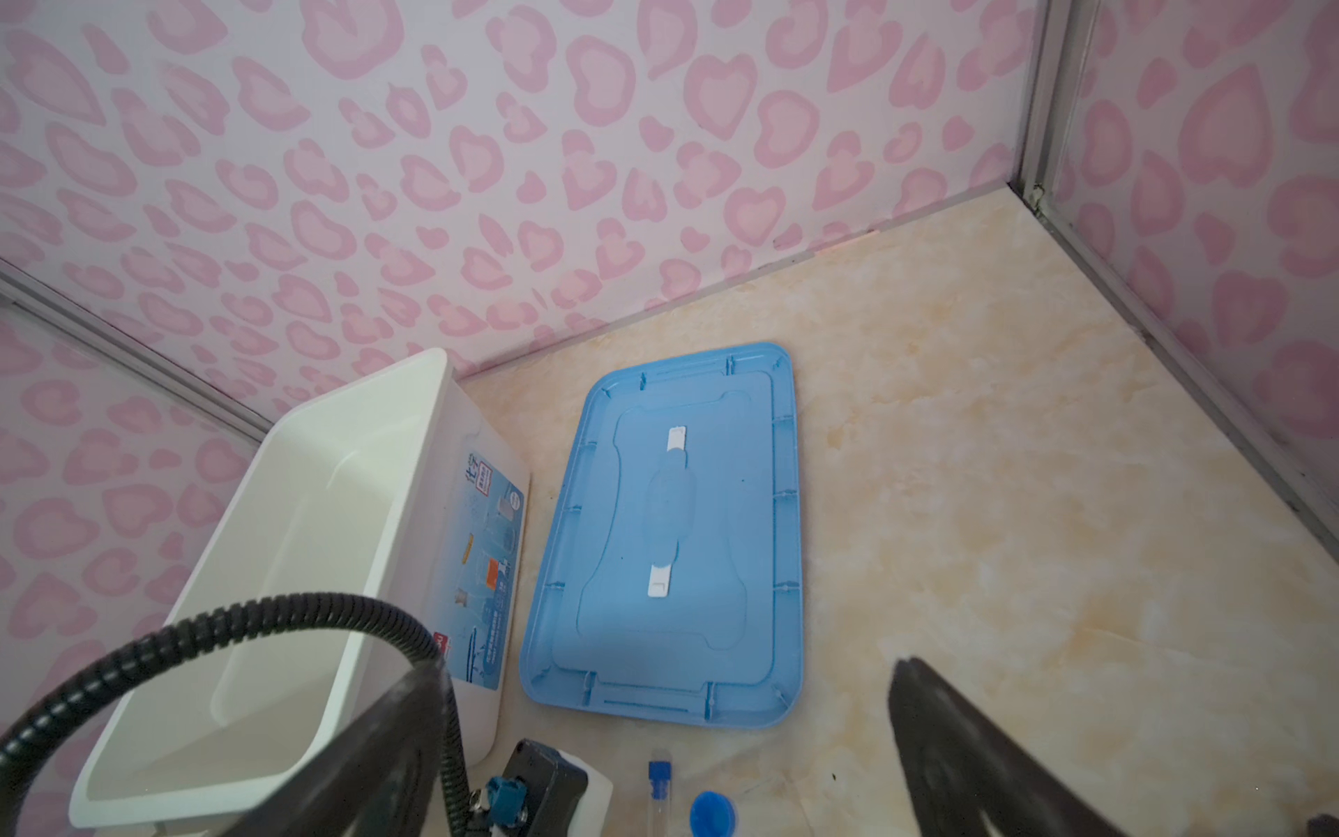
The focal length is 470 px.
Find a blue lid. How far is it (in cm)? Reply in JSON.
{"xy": [667, 608], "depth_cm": 39.4}
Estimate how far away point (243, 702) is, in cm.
39.6
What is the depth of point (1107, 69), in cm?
41.0
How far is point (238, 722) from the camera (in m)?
0.39
